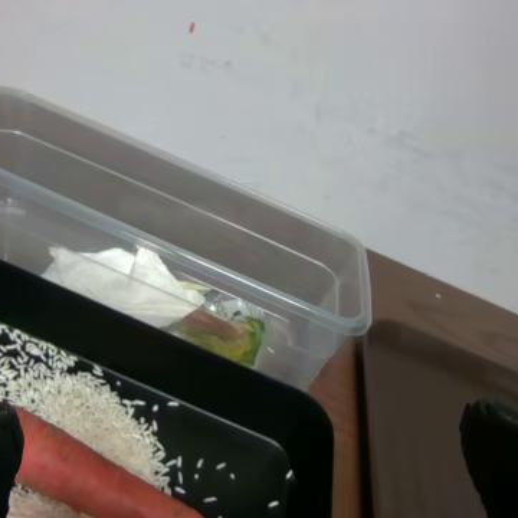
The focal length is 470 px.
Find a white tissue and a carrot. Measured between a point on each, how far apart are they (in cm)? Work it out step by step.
White tissue: at (127, 279), depth ≈ 30.5 cm
Carrot: at (65, 469), depth ≈ 21.3 cm
Offset in the image plane ≈ 8.3 cm
Depth offset = 30.5 - 21.3 = 9.2 cm
Distance = √(offset in the image plane² + depth offset²) = √(8.3² + 9.2²) = 12.4 cm
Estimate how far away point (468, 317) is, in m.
0.559
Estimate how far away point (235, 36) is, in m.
0.540
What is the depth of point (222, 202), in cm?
39.2
